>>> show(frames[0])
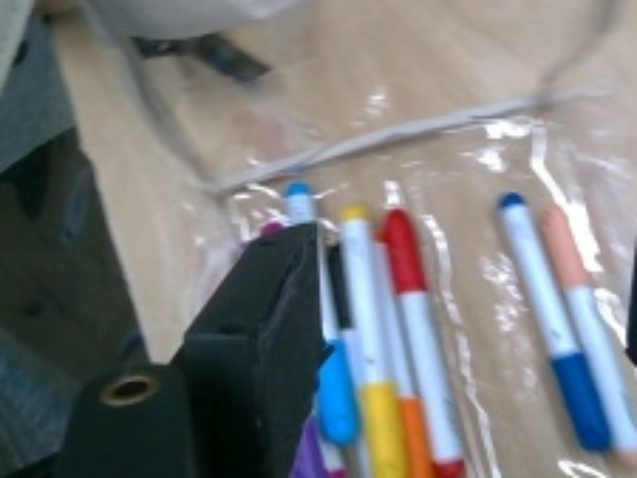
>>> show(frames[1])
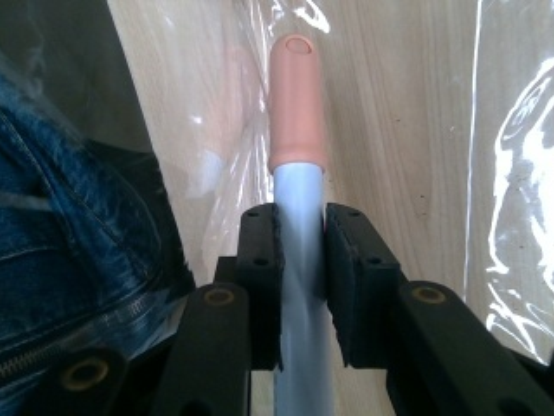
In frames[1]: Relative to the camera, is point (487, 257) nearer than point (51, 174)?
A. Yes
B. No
A.
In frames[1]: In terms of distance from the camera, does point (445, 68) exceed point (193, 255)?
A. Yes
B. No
B.
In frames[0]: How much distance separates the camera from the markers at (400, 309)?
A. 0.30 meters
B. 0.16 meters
A.
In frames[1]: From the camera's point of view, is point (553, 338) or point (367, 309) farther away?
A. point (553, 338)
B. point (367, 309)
A.
